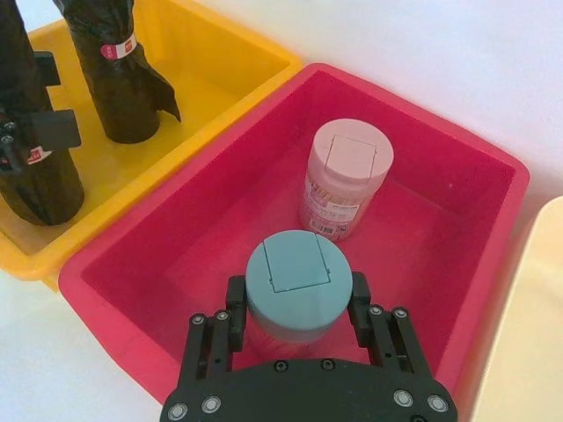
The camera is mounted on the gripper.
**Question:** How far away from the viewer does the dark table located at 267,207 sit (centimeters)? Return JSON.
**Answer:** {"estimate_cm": null}

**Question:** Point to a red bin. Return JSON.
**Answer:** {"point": [440, 255]}

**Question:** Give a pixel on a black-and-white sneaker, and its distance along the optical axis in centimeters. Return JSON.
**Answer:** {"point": null, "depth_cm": null}

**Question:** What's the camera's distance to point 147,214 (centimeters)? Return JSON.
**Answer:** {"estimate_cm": 18.6}

